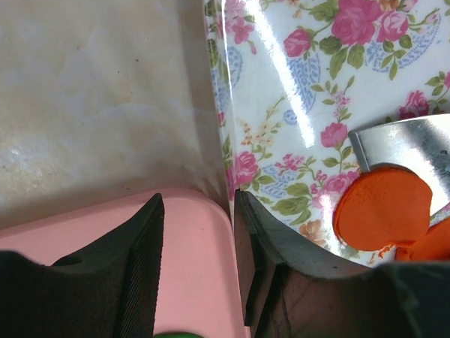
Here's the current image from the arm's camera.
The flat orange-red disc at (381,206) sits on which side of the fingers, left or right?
right
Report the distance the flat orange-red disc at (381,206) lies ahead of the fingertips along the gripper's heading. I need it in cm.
2 cm
